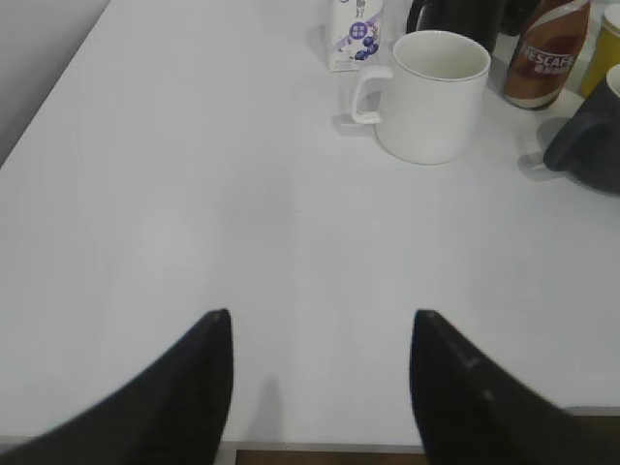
In the camera image, if the gripper moves a little to the right, is it moving toward or away from the bottle at column 552, row 39?
toward
If the white cup at column 433, row 94 is dragged toward the bottle at column 552, row 39, which side of the white cup at column 433, row 94 trails, right or left?
left
Moving the white cup at column 433, row 94 away from the photo's centre by pulling: which side is the puller on, left or right?
right
